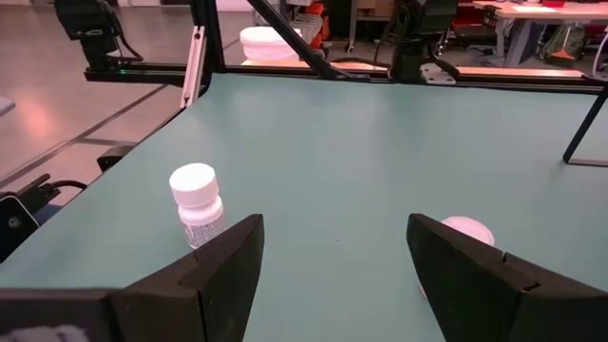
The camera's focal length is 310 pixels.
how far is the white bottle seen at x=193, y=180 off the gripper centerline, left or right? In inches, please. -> 3.7 inches left
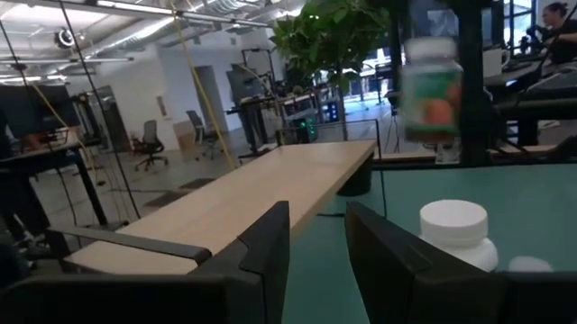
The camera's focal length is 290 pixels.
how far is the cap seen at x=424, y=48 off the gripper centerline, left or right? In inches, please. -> 5.4 inches right
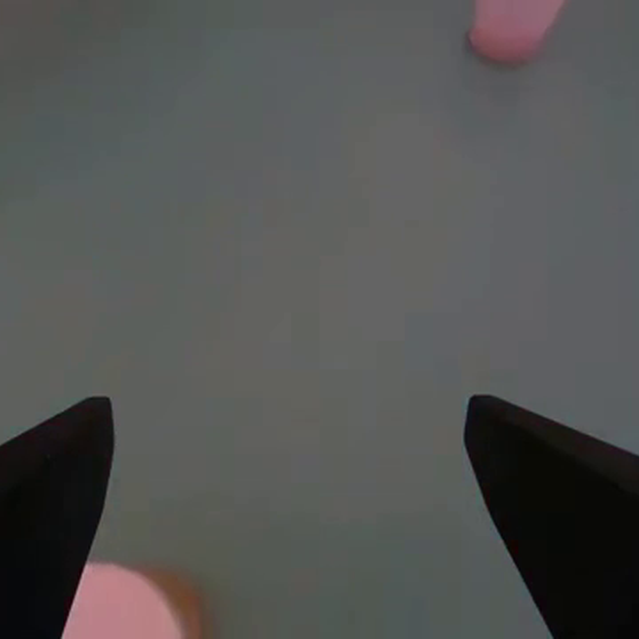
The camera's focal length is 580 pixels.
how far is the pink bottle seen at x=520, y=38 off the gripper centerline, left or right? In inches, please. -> 4.2 inches right
